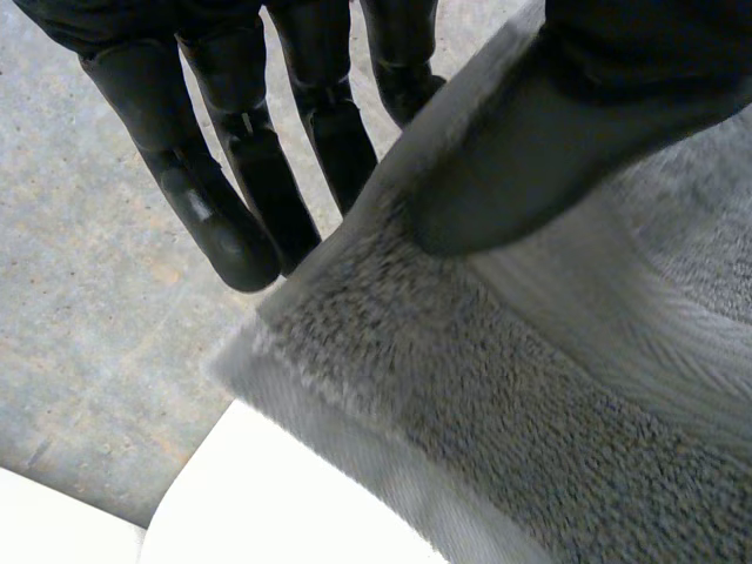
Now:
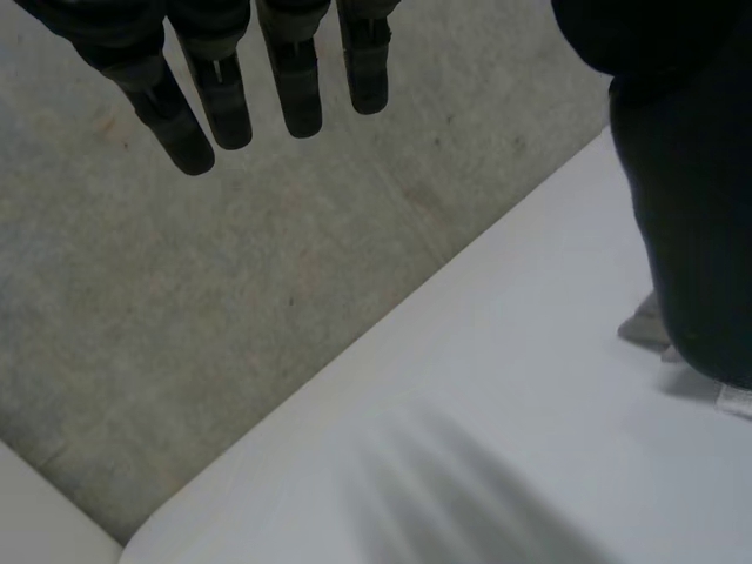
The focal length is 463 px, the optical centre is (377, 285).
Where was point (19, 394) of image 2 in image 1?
out of view
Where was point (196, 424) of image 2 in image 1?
[189, 384]
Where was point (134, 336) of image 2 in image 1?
[88, 302]
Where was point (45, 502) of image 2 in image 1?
[39, 504]
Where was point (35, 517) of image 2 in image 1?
[30, 522]
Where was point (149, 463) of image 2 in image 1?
[149, 437]
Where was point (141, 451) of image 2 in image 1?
[136, 427]
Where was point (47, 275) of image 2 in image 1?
out of view
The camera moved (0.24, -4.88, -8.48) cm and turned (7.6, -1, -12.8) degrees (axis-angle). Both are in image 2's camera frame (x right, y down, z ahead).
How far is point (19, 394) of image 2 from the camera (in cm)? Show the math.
In image 1: out of view, so can't triangulate
Estimated depth ≈ 53.7 cm
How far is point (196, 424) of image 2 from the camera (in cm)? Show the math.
In image 1: (189, 384)
Lens distortion: small
Corrected for the turn = (189, 384) rotated by (-7.6, 1, 12.8) degrees = (168, 404)
Disparity in x = 168 − 196 = -28 px
Pixels from centre = 168 − 377 = -209 px
Depth = (focal length × move right − pixels from centre × move ahead) / disparity = (463 × 0.24 − (-209) × (-8.48)) / (-28) = (111.12 − 1772.32) / (-28) = -1661.2 / (-28) = 59.3 cm
